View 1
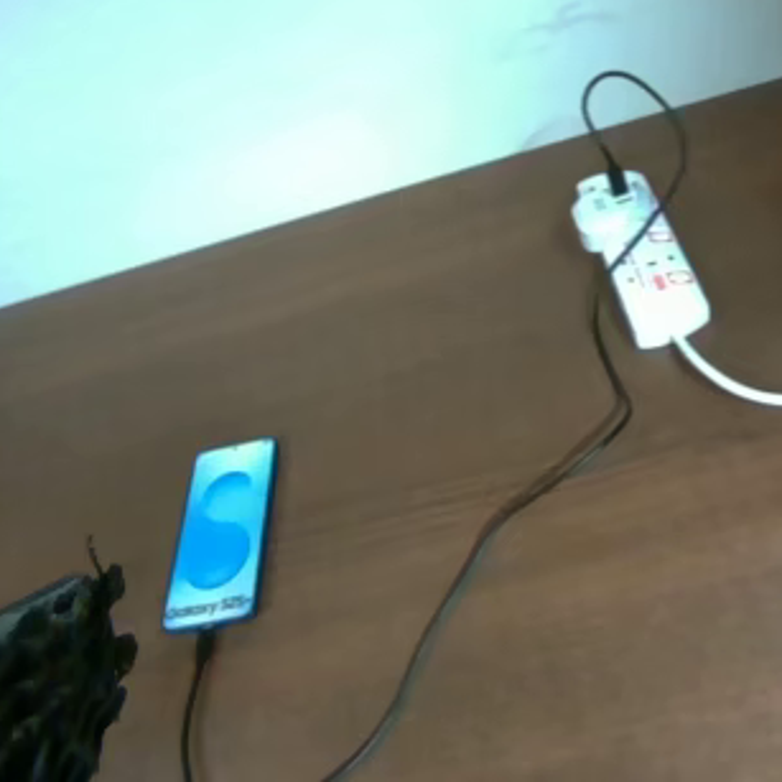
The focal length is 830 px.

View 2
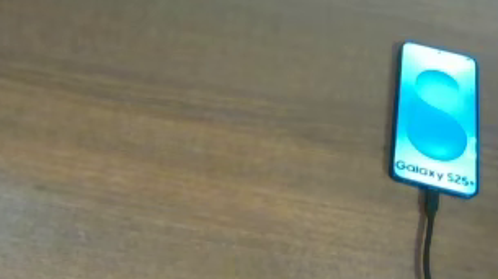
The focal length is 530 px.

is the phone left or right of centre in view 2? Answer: right
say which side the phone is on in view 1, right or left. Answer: left
